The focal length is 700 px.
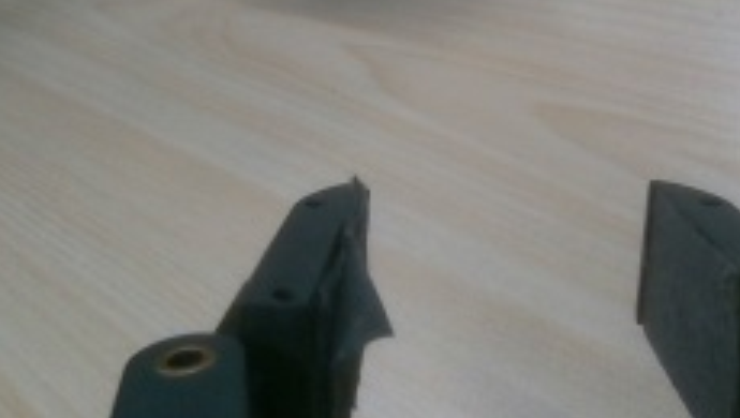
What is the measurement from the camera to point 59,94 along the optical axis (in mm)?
292

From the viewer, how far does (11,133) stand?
0.280 meters

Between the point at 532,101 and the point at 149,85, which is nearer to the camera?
the point at 532,101

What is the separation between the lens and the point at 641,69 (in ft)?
0.663

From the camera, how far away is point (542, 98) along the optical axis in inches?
8.13

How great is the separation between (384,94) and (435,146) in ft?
0.115

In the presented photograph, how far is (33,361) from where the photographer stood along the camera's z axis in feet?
0.621

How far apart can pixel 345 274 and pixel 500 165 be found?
0.112m

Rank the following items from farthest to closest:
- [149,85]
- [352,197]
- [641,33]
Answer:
[149,85]
[641,33]
[352,197]

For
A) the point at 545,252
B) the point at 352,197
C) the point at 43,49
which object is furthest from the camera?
the point at 43,49

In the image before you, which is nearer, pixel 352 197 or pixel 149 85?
pixel 352 197

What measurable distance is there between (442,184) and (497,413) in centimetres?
7.1

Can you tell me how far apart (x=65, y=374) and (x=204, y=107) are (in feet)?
0.352

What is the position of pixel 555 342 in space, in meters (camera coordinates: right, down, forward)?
(0.040, 0.029, 0.148)

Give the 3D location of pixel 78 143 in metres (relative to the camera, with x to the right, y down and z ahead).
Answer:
(-0.103, -0.024, 0.261)

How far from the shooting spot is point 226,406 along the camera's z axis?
0.206 ft

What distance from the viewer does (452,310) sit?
162mm

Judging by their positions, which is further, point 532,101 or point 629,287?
point 532,101

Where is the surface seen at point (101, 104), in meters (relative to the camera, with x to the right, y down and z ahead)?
(-0.101, -0.040, 0.277)

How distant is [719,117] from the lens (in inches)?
7.06

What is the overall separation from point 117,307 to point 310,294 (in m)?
0.136

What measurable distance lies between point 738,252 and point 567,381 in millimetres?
71

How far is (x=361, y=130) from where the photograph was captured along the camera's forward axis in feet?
0.719
